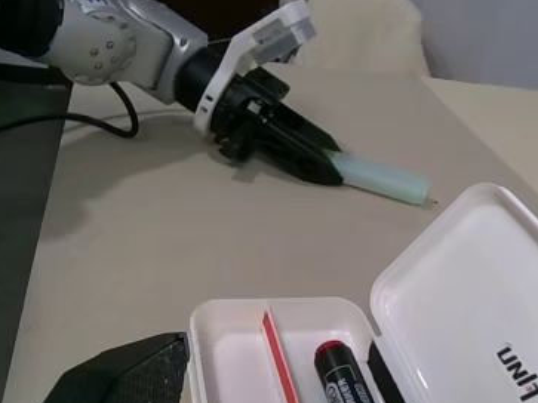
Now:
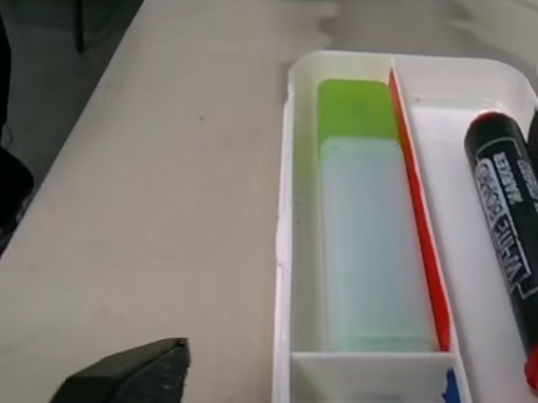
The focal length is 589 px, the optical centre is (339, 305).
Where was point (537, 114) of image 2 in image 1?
[373, 343]
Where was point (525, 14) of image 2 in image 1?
[353, 229]
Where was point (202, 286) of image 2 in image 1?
out of view
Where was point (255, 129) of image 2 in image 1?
hidden
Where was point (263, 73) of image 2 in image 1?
[156, 301]
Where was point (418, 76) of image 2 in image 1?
[283, 310]
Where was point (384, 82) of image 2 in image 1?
[259, 315]
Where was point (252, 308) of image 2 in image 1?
out of view
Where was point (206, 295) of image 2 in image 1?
out of view
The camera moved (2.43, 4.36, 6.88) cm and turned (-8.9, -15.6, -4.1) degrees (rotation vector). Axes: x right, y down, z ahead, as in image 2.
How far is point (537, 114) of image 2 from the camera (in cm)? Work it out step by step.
Same point in image 1: (373, 343)
Lens distortion: small
Without the rotation = (373, 343) rotated by (8.9, 15.6, 4.1) degrees = (541, 259)
Parallax in y = 259 - 114 = 145 px
Pixels from centre = 259 - 305 = -46 px
Depth = (focal length * move down - pixels from centre * move ahead) / parallax = (589 * 4.36 - (-46) * 6.88) / 145 = (2568.04 - (-316.48)) / 145 = 2884.52 / 145 = 19.9 cm
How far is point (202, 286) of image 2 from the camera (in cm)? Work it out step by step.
Same point in image 1: out of view, so can't triangulate
Depth by eye: about 17.0 cm
